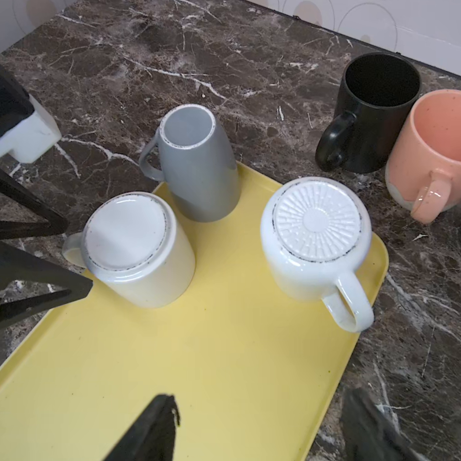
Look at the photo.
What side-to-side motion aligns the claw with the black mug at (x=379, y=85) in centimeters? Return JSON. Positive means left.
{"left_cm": -14.4}
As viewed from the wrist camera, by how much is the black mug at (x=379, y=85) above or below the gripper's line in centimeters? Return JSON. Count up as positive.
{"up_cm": 6.9}
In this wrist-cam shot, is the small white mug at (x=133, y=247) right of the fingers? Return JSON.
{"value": false}
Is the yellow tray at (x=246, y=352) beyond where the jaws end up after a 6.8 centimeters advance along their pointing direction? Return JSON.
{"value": true}
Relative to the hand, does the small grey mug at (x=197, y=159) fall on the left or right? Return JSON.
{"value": "left"}
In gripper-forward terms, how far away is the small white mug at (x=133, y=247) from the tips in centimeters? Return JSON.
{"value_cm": 16.3}
